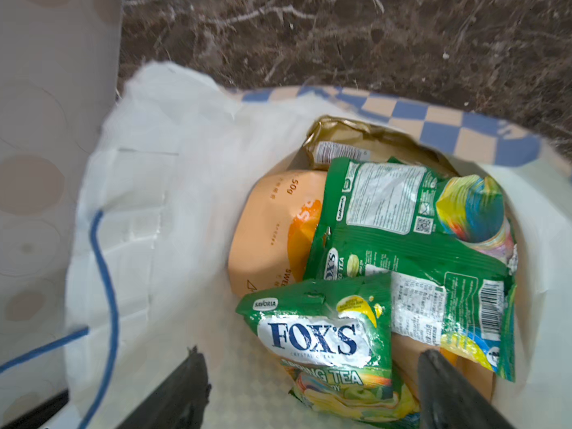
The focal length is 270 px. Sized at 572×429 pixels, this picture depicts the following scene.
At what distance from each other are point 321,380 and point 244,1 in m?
0.467

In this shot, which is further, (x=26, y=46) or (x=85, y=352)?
(x=26, y=46)

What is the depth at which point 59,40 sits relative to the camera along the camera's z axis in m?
0.524

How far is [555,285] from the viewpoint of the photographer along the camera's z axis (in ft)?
0.473

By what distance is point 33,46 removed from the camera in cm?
49.9

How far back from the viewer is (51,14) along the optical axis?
1.663ft

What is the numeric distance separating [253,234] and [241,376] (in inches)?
5.31

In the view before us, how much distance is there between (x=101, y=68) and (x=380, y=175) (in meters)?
0.628

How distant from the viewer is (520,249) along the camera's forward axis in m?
0.180

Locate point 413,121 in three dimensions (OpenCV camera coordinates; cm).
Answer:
(4.4, -3.0, 8.9)

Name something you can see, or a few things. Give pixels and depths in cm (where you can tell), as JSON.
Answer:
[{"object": "blue cord handle", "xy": [106, 273]}, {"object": "golden bag", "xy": [346, 142], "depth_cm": 28.4}, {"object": "orange-tan bag", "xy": [270, 240], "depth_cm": 26.1}]

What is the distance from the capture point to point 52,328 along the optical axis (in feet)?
2.104

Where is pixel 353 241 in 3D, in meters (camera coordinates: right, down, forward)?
(0.057, 0.021, 0.221)

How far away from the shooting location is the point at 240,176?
0.845ft

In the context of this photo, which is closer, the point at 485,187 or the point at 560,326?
the point at 560,326

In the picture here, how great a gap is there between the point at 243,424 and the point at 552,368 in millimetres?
228

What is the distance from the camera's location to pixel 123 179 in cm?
16.4

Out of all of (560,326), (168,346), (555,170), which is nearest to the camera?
(555,170)
